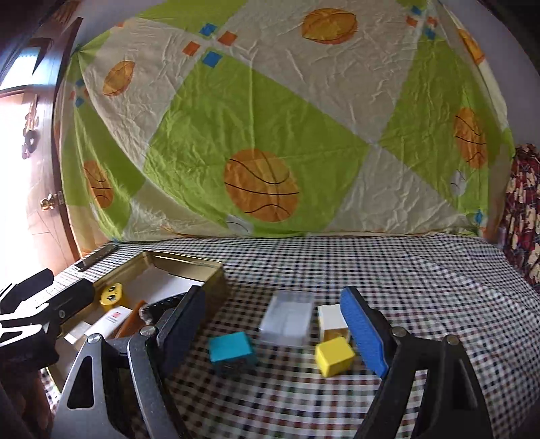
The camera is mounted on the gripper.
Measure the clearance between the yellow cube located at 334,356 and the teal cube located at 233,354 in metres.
about 0.058 meters
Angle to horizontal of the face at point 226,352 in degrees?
about 1 deg
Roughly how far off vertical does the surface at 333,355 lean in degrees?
about 90 deg
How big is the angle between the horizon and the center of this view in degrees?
about 18 deg
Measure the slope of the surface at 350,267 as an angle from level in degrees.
about 0 deg
